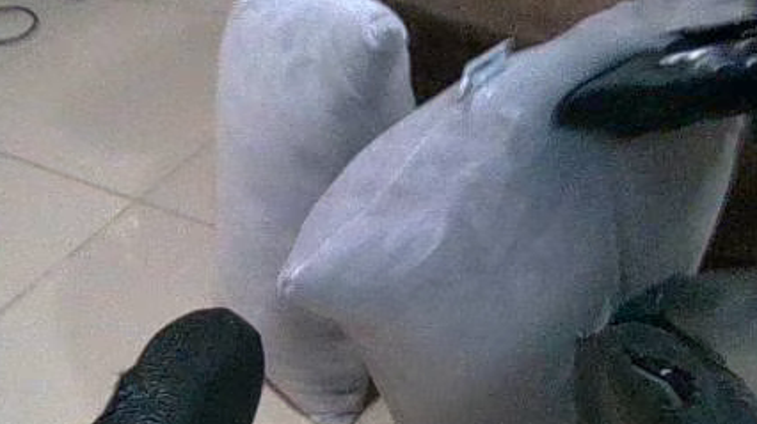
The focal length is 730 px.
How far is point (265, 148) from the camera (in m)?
0.600
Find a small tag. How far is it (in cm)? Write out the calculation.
Pixel: (486, 64)
Edges: (460, 84), (512, 49)
Size in the image = √((512 - 460)² + (84 - 49)²) = 63 px
Actual size ≈ 2.6 cm
Distance from the camera = focal length × actual size / size in the image = 730 × 2.6 / 63 = 30.1 cm
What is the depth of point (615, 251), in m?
0.368
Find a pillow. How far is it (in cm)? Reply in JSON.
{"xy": [313, 82], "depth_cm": 54.7}
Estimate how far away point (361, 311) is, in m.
0.321
